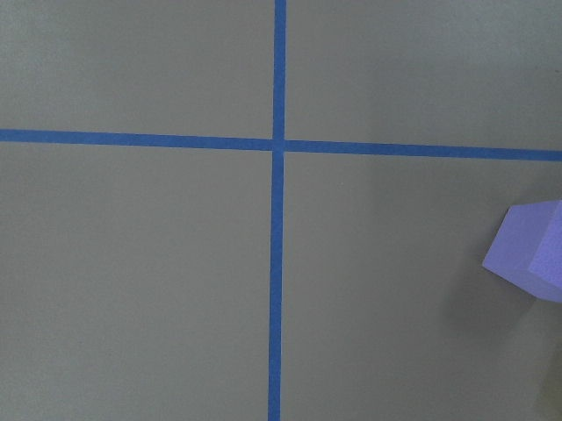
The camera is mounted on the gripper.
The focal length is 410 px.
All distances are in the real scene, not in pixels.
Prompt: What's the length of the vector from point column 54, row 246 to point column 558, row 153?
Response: 44.4 cm

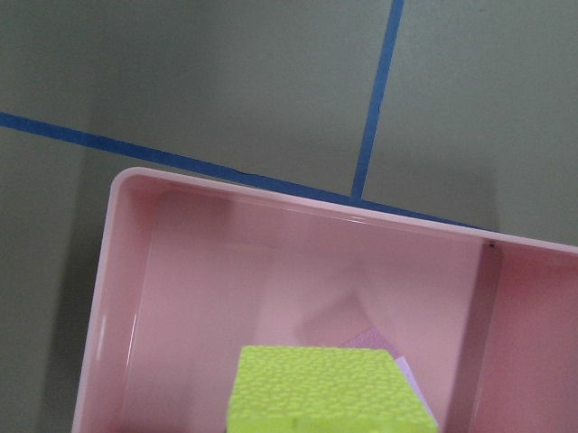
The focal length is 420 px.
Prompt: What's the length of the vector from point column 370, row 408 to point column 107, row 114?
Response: 29.8 cm

